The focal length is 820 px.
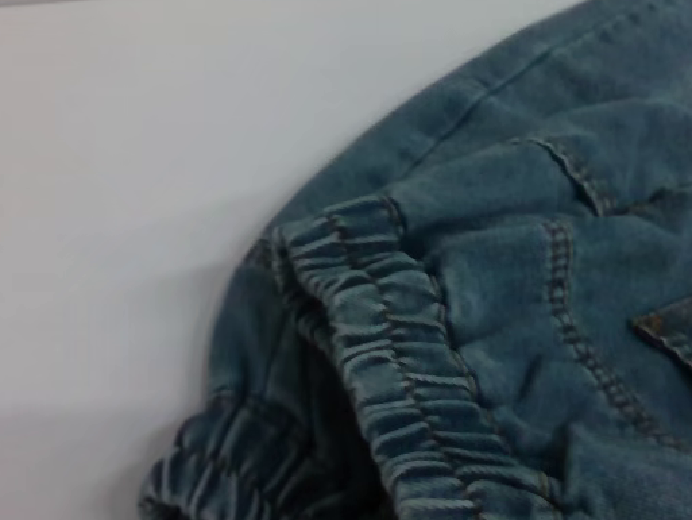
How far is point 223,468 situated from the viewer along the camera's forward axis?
227 mm

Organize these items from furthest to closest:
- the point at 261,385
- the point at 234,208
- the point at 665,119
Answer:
1. the point at 665,119
2. the point at 234,208
3. the point at 261,385

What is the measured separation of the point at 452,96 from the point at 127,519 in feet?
0.724

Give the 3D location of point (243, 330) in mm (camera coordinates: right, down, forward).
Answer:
(-33, 22, 260)

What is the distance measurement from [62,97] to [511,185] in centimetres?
17.4

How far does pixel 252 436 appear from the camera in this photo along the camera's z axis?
23.5 centimetres

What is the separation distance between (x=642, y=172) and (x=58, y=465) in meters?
0.254

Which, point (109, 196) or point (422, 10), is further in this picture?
point (422, 10)

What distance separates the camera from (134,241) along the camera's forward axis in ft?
0.927

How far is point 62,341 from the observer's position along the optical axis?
0.253m

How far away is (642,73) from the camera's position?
0.399m

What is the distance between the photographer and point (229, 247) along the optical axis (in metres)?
0.291

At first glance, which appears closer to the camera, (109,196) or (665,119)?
(109,196)

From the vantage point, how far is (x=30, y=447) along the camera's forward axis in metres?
0.231

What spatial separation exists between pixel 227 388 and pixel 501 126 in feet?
0.574

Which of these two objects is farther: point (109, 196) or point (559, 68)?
point (559, 68)

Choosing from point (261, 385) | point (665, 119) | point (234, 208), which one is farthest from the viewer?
point (665, 119)

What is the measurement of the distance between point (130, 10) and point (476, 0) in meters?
0.172

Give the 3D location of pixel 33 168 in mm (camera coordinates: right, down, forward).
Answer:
(-111, -33, 291)

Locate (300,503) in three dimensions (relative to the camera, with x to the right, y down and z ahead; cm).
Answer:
(-1.3, 6.8, 22.7)

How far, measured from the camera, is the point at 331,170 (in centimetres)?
31.7

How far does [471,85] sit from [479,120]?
20 mm

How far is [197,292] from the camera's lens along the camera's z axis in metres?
0.276
